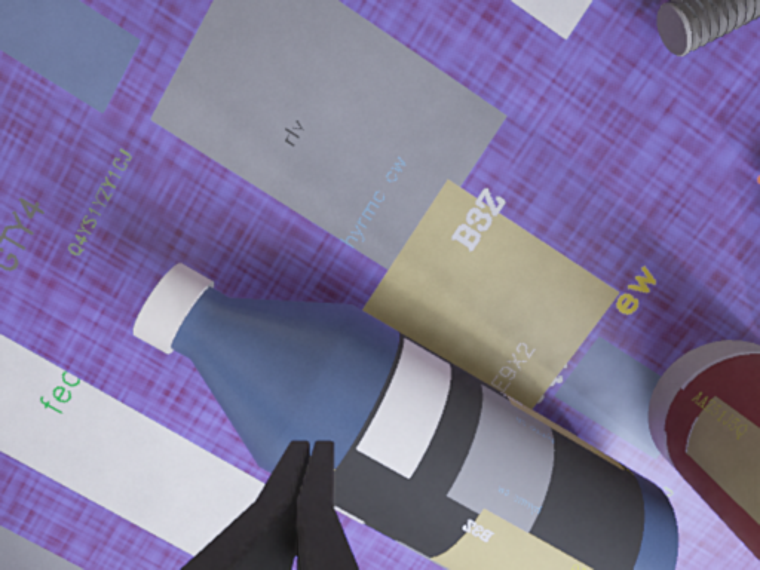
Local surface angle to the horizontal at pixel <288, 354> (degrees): 42
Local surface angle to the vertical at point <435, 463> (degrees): 71
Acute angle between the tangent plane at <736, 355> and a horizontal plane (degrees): 90
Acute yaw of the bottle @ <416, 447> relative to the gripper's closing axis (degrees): 31
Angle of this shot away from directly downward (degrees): 13
